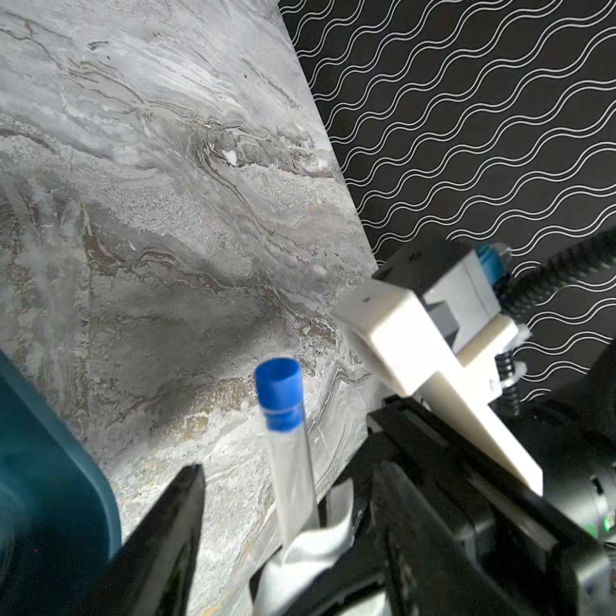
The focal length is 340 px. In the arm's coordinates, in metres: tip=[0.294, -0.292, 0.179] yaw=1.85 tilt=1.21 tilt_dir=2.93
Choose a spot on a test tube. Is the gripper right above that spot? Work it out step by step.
Test tube: pixel (277, 373)
Going straight down, the gripper lands at: (116, 491)
Offset right in the picture ≈ 0.002 m
Offset up in the picture ≈ 0.033 m
Picture right, in the arm's axes = (cos(yaw), sin(yaw)) = (cos(1.85), sin(1.85)) = (-0.276, 0.961)
Picture up, in the arm's axes = (-sin(yaw), cos(yaw)) = (-0.961, -0.276)
Move = offset right * picture right + offset up * picture up = 0.002 * (-0.276, 0.961) + 0.033 * (-0.961, -0.276) = (-0.032, -0.007) m
Goal = tip + move = (0.294, -0.292) + (-0.032, -0.007) = (0.262, -0.299) m
Distance to move = sqrt((-0.032)^2 + (-0.007)^2) = 0.033 m
Lined up (within 0.02 m)? 0.033 >= 0.02, so no
